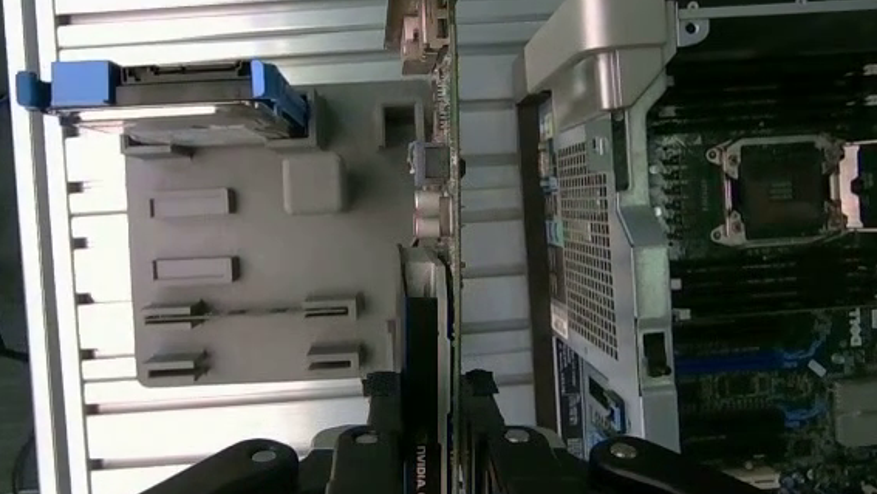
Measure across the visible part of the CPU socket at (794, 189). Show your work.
Real size: about 8.0 cm
Edges: (723, 193), (839, 187)
Size in the image = sqrt((839 - 723)^2 + (193 - 187)^2) = 116 px
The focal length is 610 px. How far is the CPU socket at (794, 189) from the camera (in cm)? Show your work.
Distance = focal length * real size / size in the image = 610 * 8.0 / 116 = 42.1 cm
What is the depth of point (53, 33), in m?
0.432
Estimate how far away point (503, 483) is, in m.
0.095
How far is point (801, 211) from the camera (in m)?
0.419
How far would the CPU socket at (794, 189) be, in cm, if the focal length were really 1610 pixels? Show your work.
Distance = focal length * real size / size in the image = 1610 * 8.0 / 116 = 111.0 cm
